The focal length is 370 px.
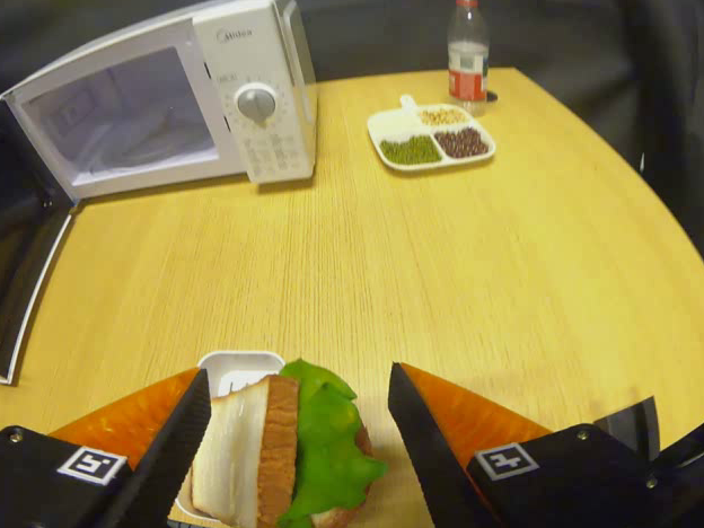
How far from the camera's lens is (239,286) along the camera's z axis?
345mm

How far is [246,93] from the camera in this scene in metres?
0.308

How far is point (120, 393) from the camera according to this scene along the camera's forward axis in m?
0.268

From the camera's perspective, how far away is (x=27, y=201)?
0.340m

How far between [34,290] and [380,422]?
0.446 metres

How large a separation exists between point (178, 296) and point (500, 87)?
0.666 metres

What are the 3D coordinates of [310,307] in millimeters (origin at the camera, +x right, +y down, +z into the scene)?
(-36, 45, 322)

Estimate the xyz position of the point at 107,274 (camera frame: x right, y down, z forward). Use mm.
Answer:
(-294, 24, 368)

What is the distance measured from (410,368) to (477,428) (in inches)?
2.10

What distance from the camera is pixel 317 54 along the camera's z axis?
2.007 ft

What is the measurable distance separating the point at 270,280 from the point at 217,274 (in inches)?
2.38

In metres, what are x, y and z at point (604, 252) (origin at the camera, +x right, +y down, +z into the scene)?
(0.274, -0.004, 0.321)

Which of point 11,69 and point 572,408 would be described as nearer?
point 572,408

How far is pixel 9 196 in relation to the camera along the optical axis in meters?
0.303

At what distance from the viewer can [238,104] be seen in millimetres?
317

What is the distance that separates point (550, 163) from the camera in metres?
0.417

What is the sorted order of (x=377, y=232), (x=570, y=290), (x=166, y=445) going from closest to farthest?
(x=166, y=445) < (x=570, y=290) < (x=377, y=232)

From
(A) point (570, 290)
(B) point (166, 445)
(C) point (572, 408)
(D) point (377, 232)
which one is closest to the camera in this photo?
(B) point (166, 445)

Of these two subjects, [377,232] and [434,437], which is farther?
[377,232]

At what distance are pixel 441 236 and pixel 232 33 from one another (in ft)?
0.996

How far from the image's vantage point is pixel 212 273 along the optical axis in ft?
1.175

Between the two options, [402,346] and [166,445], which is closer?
[166,445]

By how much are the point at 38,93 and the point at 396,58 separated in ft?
2.142
